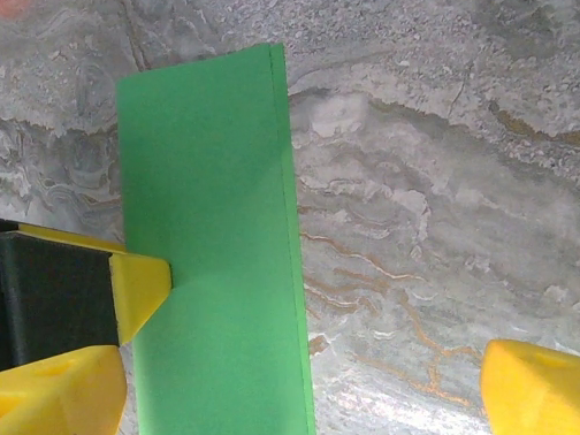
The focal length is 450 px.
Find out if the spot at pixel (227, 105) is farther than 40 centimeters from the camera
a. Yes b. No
b.
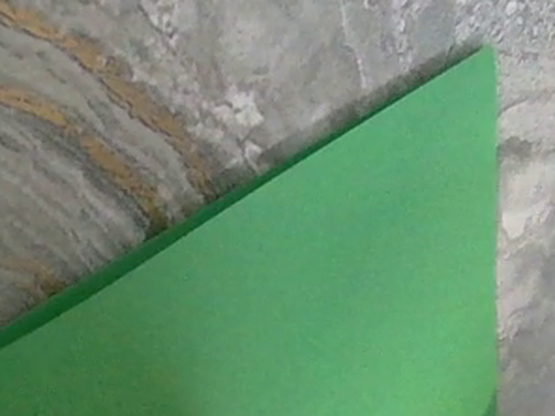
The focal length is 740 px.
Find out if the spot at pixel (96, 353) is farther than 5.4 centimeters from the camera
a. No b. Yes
b.
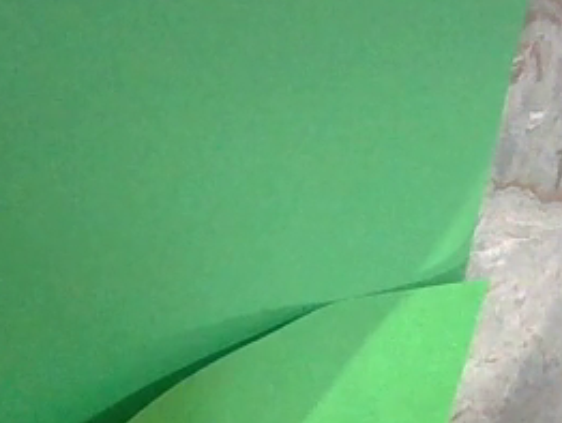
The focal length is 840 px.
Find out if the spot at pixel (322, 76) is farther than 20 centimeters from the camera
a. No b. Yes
a.
